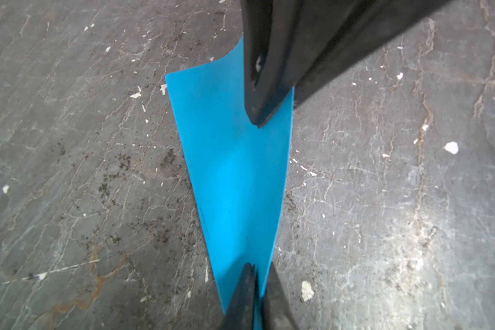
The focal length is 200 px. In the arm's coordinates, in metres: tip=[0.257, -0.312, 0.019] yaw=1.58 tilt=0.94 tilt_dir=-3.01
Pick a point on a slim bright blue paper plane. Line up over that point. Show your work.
Slim bright blue paper plane: pixel (234, 214)
Where the gripper would land: (256, 277)
Error right in the picture ≈ -0.013 m
Error up in the picture ≈ 0.029 m
Picture right, in the arm's axes = (cos(yaw), sin(yaw)) = (cos(1.58), sin(1.58)) = (-0.009, 1.000)
Picture up, in the arm's axes = (-sin(yaw), cos(yaw)) = (-1.000, -0.009)
Move = error right * picture right + error up * picture up = -0.013 * (-0.009, 1.000) + 0.029 * (-1.000, -0.009) = (-0.029, -0.013) m
New position = tip + move = (0.257, -0.312) + (-0.029, -0.013) = (0.228, -0.325) m
Distance to move = sqrt((-0.029)^2 + (-0.013)^2) = 0.032 m
Lined up before moving (within 0.02 m)? 0.032 >= 0.02, so no
